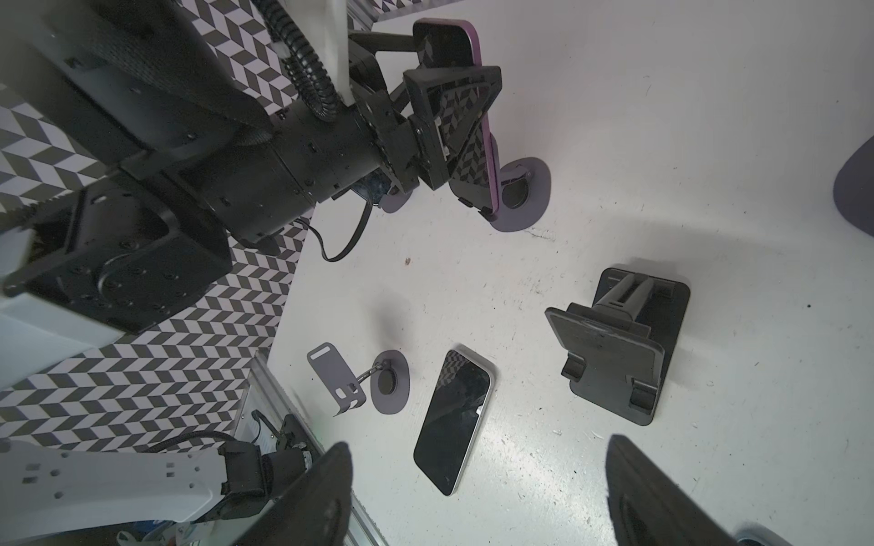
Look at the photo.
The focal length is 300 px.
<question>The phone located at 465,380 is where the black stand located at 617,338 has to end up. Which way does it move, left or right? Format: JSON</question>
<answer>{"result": "left"}</answer>
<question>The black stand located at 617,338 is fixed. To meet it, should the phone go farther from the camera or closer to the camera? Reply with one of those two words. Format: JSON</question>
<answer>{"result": "closer"}</answer>
